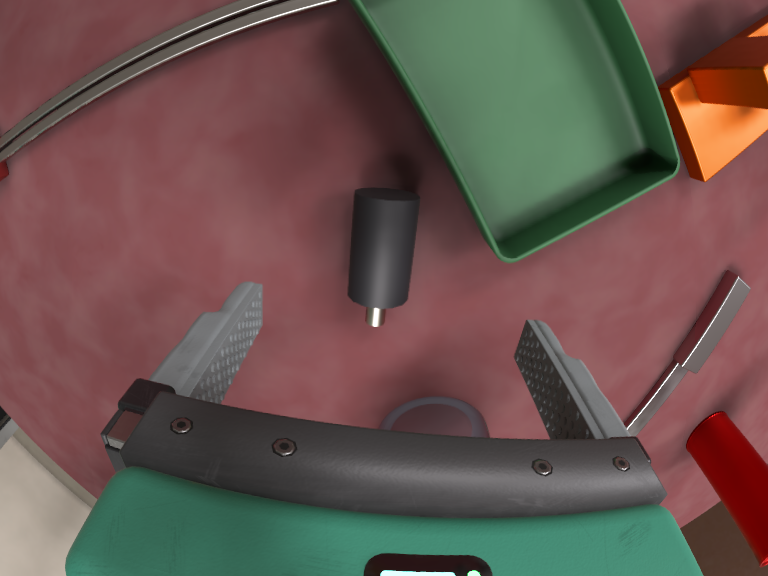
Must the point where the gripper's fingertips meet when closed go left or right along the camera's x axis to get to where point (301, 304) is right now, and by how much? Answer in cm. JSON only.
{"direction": "left", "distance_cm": 5.8}

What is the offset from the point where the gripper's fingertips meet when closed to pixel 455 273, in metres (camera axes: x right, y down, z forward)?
(0.041, -0.024, 0.083)

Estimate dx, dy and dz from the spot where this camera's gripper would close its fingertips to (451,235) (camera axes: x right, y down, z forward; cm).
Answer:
(3.6, -4.6, 7.3)

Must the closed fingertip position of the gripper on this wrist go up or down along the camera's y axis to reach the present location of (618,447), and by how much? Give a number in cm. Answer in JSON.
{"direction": "down", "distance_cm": 2.2}

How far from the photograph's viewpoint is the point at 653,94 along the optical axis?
0.167 m

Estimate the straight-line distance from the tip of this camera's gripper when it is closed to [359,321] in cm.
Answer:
10.0

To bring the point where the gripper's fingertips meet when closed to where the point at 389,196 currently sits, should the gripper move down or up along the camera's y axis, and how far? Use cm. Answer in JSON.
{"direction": "up", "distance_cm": 6.2}

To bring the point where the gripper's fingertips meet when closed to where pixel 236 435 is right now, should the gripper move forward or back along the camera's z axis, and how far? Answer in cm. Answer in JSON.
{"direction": "back", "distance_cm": 9.7}

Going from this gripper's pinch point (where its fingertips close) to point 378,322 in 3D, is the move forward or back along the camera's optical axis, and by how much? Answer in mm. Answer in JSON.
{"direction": "forward", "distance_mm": 71}

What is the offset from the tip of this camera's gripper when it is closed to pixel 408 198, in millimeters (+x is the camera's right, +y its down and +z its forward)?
(8, -61, 38)

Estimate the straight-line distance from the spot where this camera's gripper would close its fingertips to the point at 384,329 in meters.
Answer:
0.101

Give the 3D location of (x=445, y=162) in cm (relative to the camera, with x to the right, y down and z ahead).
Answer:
(3.4, -6.9, 20.8)

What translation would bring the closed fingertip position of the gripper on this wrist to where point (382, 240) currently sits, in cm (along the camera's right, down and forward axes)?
(-0.5, -3.9, 3.7)

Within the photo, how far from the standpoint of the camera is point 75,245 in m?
0.239

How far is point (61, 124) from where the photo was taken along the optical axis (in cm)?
20.1

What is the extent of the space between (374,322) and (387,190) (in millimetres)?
77

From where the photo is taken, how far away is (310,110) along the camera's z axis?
207 millimetres

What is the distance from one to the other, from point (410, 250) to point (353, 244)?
0.101ft

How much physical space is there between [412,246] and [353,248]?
3.2cm

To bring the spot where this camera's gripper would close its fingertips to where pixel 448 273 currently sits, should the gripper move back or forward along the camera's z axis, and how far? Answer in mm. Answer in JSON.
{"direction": "forward", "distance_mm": 83}
